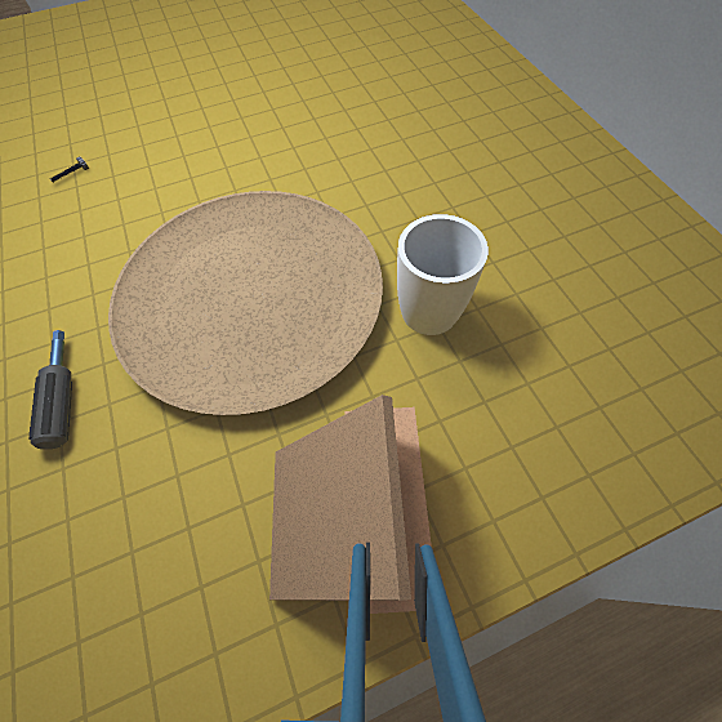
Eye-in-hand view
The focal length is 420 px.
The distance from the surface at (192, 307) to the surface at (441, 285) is 239 mm.
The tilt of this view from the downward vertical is 27°.
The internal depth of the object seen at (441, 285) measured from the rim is 78 mm.
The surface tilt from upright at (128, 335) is 61°.
